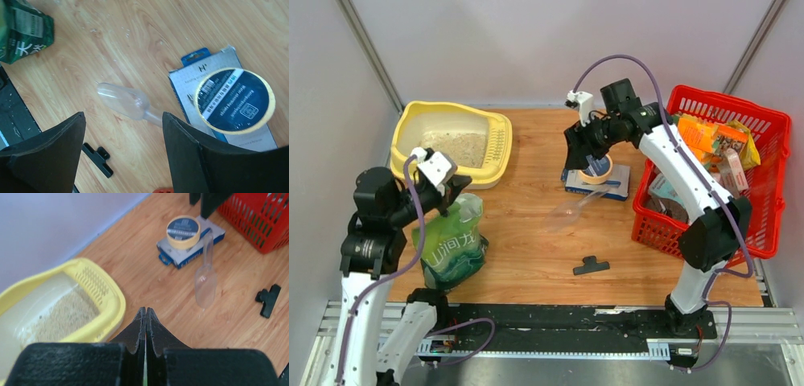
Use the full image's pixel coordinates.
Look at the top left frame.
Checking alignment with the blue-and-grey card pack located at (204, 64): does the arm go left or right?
right

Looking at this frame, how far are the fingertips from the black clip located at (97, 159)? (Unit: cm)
29.0

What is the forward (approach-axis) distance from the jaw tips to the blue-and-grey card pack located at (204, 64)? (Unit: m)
0.153

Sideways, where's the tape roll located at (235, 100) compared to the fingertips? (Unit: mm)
right by 172

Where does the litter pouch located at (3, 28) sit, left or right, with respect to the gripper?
left

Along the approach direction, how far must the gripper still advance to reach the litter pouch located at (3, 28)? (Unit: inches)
8.2

